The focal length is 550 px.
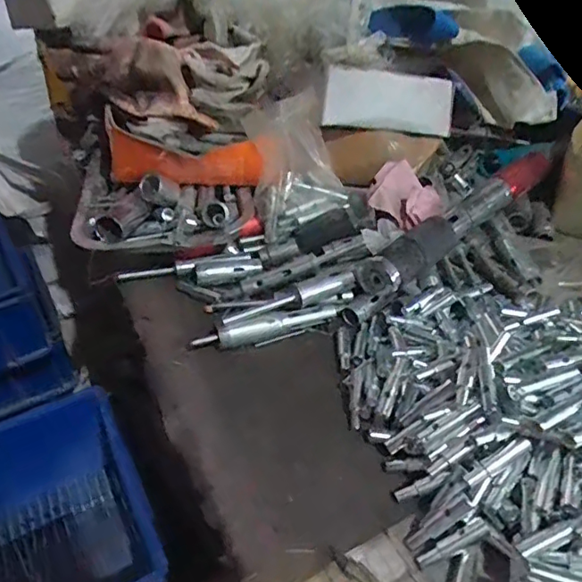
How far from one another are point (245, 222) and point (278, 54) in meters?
0.24

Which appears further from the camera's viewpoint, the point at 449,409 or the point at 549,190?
the point at 549,190

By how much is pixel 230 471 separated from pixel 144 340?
0.472 feet

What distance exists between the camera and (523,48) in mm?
613

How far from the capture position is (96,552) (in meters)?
0.69

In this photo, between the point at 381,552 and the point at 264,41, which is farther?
the point at 264,41

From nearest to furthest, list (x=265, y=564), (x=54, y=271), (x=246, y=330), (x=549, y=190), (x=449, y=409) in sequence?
(x=265, y=564) < (x=449, y=409) < (x=246, y=330) < (x=549, y=190) < (x=54, y=271)

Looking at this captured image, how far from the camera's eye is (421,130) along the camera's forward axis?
0.64 meters

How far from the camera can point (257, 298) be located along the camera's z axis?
0.55 metres

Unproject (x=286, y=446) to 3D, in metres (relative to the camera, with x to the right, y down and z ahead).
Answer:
(-0.003, 0.121, 0.426)

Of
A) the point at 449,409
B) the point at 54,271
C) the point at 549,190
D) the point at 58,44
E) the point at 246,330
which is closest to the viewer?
the point at 449,409

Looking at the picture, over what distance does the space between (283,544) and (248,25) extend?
57.7 centimetres

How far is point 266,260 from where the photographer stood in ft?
1.90

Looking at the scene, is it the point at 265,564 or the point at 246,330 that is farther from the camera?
the point at 246,330

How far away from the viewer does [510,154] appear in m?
0.67

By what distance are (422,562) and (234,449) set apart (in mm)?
153

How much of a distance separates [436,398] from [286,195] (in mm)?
278

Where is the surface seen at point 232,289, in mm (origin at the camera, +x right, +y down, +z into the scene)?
(-58, -1, 550)

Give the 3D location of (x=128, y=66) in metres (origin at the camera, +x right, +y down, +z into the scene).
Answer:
(-0.161, -0.223, 0.547)

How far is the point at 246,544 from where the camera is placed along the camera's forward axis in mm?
373

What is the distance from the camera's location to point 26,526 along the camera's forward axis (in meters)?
0.70

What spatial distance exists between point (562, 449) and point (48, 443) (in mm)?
633

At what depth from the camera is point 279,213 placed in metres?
0.58
